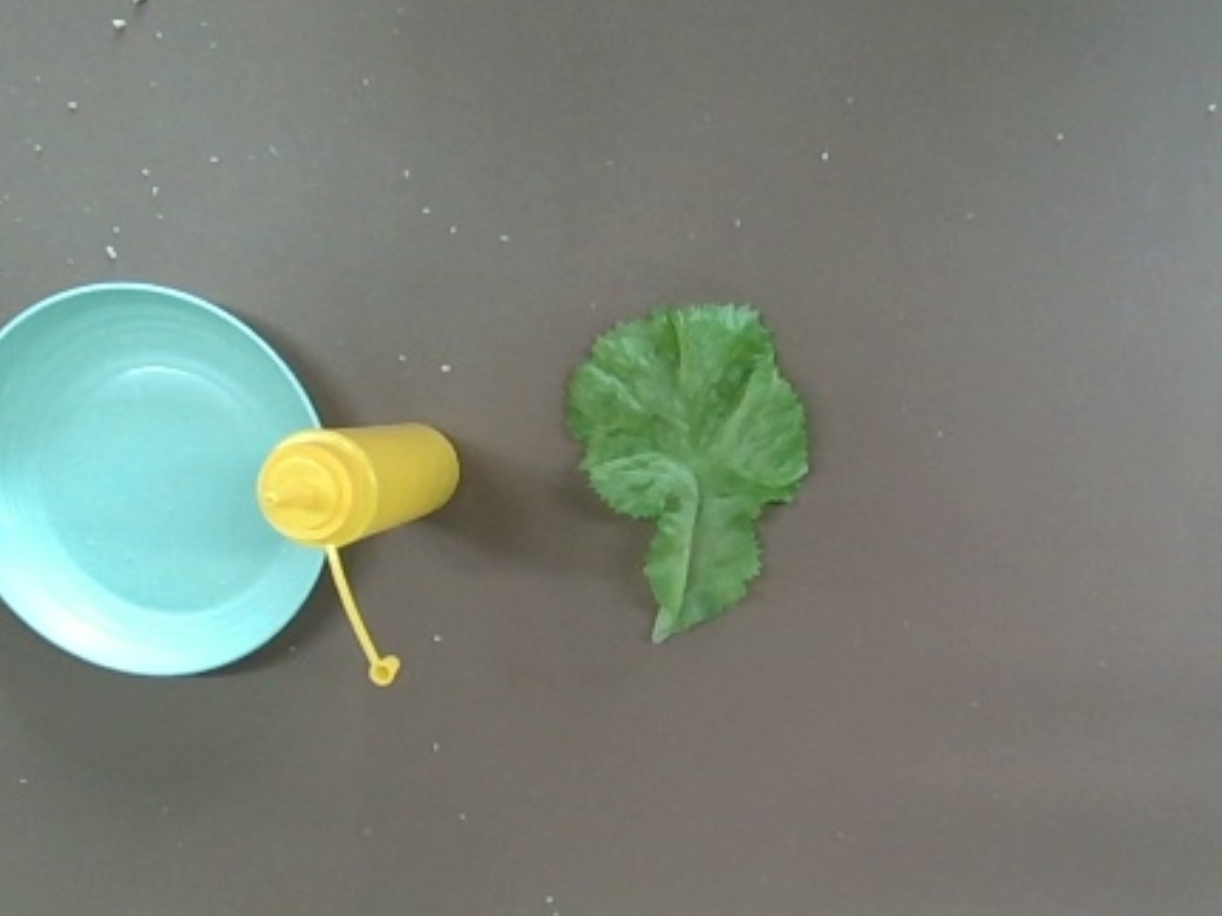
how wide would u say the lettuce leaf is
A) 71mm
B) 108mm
B
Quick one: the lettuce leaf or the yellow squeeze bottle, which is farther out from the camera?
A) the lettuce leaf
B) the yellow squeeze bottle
A
